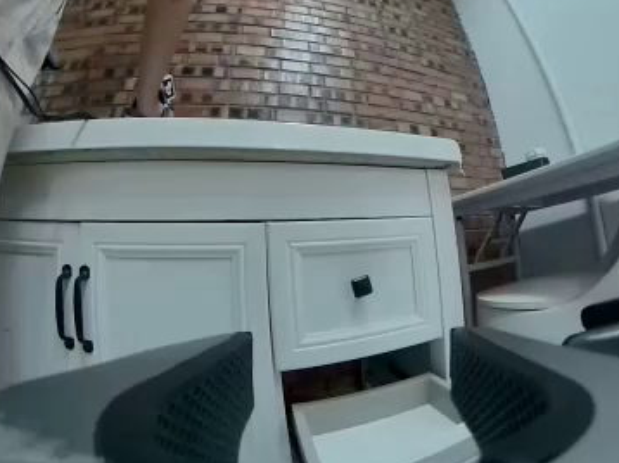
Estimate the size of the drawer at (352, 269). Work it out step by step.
Physical span ≈ 21.5 cm
Edge pixels: (349, 221), (359, 357)
Span in pixels = √((359 − 349)² + (357 − 221)²) = 136 px
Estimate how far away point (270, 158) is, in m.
0.39
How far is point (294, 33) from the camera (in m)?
1.06
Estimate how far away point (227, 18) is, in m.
0.98
